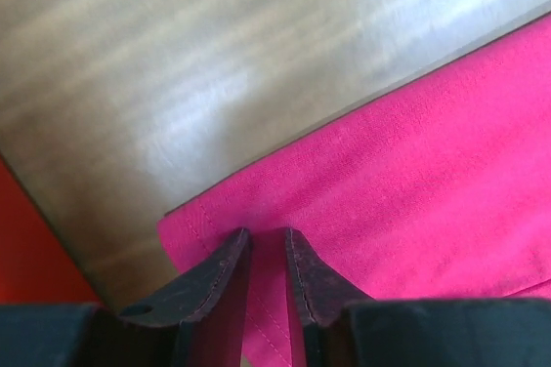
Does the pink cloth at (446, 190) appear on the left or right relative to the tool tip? right
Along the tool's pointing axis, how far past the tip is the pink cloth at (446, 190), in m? about 0.010 m
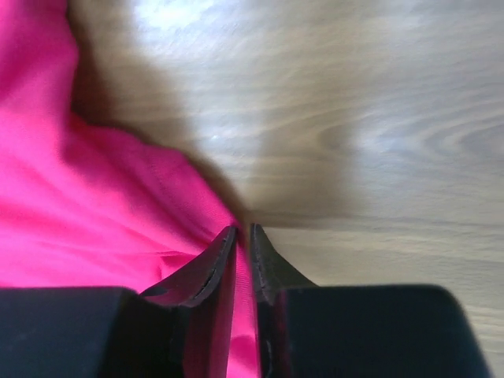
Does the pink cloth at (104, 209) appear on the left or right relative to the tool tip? left
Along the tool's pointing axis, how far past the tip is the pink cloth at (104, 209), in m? about 0.006 m
